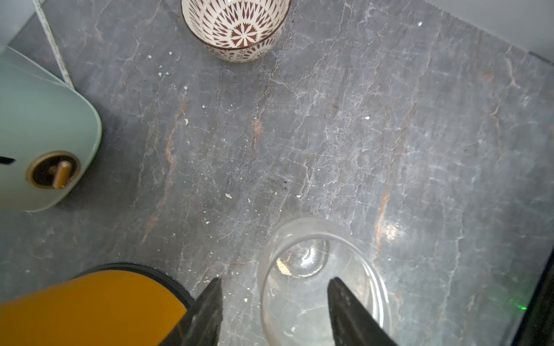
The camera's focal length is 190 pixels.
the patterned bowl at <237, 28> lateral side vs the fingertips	left
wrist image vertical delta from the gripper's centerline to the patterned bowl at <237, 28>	5.2 inches up
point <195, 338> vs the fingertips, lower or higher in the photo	lower
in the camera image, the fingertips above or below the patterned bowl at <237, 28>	below
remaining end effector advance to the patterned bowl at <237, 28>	9.2 inches
